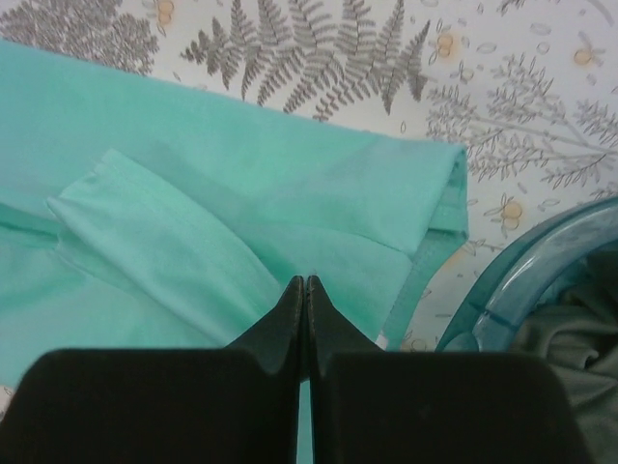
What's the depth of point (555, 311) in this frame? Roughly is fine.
It's roughly 21 cm from the lens.
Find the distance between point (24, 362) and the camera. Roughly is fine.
Roughly 25 cm.
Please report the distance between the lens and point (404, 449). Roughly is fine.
Its depth is about 3 cm.
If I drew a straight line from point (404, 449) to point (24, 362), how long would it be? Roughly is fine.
I get 31 cm.
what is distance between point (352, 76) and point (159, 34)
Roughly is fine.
Best guess: 13 cm.
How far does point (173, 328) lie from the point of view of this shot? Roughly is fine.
Point (173, 328) sits about 24 cm away.
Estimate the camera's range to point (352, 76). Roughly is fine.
23 cm or so.
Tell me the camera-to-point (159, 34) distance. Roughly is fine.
Close to 25 cm.
